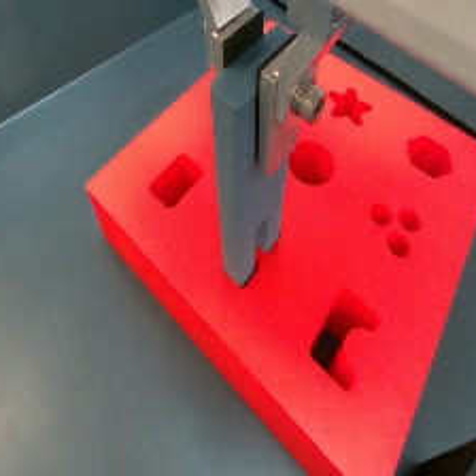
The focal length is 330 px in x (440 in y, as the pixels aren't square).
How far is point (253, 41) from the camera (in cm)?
13.5
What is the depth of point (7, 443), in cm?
20.4
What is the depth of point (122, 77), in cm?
37.8
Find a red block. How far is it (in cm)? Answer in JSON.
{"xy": [334, 336], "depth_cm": 23.5}
